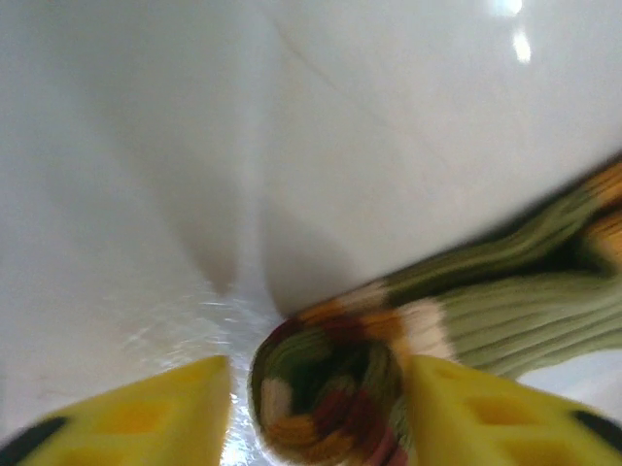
Q: Camera distance of point (345, 365)?
A) 3.3 in B) 1.5 in C) 0.3 in D) 0.7 in
A: A)
Q: Camera distance of point (564, 355)?
A) 2.8 in B) 1.8 in C) 4.2 in
A: C)
Q: Camera distance of point (216, 309)?
A) 1.7 in B) 3.4 in
A: B)
Q: Camera distance of point (446, 40)?
A) 2.2 in B) 1.1 in C) 1.6 in D) 3.1 in
A: A)
Q: Camera distance of point (153, 301)?
A) 1.7 in B) 5.4 in C) 3.1 in
A: C)
Q: Camera distance of point (121, 250)?
A) 1.3 in B) 5.3 in C) 2.7 in
A: C)
Q: depth from camera for point (19, 356)
A) 3.1 in B) 1.8 in
A: A)
